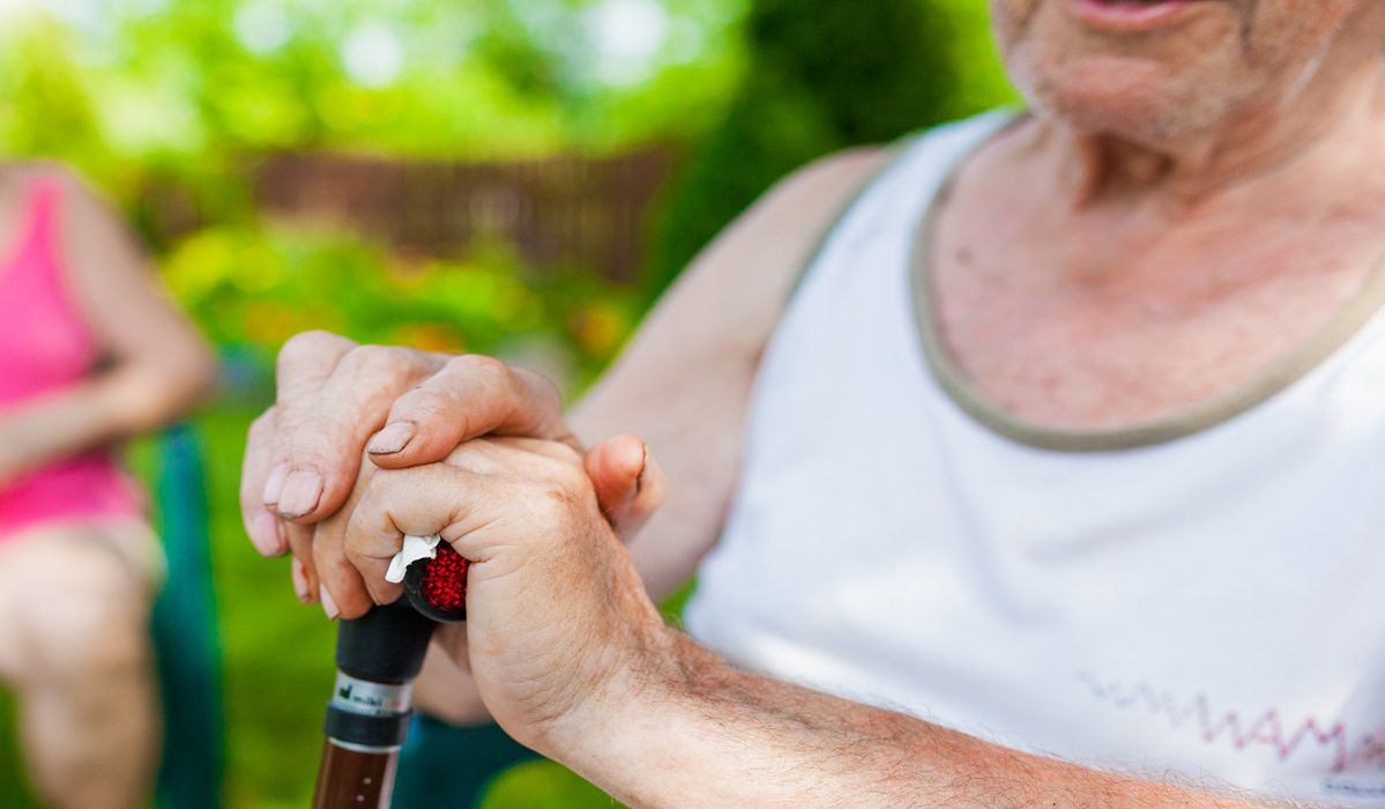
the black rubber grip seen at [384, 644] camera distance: 634 millimeters
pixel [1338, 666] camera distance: 685 millimeters
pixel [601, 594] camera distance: 633 millimeters
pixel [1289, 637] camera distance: 692 millimeters
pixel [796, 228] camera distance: 877 millimeters
